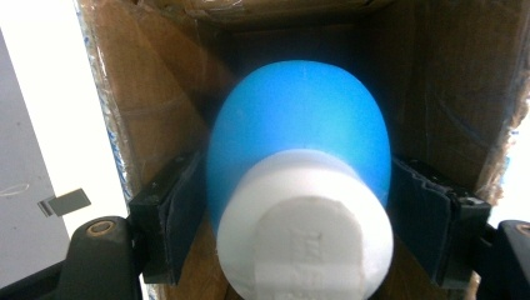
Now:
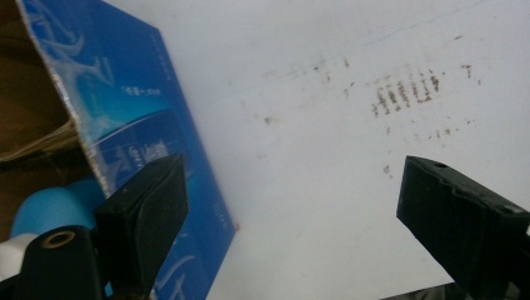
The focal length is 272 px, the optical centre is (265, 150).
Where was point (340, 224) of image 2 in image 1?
hidden
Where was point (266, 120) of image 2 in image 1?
hidden
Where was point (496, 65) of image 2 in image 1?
out of view
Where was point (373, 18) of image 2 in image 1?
out of view
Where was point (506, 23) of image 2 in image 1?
out of view
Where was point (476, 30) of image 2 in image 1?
out of view
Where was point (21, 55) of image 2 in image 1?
out of view
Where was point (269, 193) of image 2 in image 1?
hidden
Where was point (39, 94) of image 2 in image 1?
out of view
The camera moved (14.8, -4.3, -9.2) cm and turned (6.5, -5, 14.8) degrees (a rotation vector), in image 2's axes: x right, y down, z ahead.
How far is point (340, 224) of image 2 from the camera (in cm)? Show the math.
In image 1: hidden, so can't triangulate
Depth by eye ≈ 32.1 cm
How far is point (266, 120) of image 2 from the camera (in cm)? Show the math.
In image 1: hidden, so can't triangulate
Depth by eye ≈ 30.2 cm
